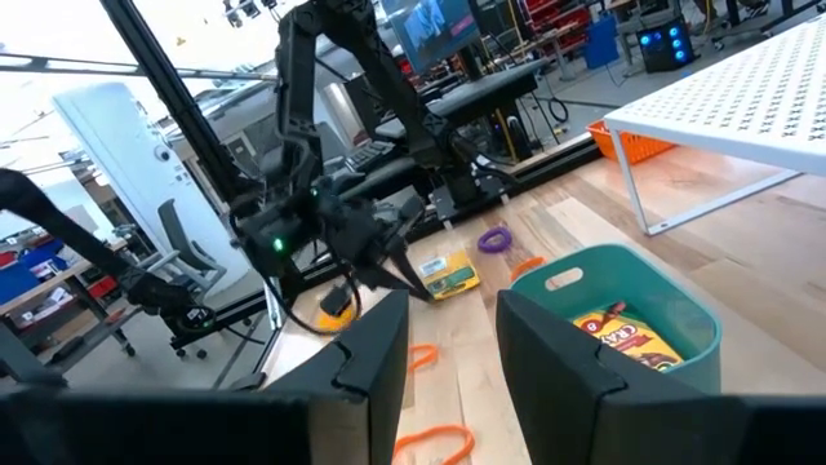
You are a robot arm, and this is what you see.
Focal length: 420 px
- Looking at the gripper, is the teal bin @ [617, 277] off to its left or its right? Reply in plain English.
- For alignment with the teal bin, the direction of travel is right.
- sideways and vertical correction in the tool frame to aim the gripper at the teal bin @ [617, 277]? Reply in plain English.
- In the end effector's frame, pointing the fingers straight at the teal bin @ [617, 277] calls for a shift of 6.2 inches right and 3.8 inches down.
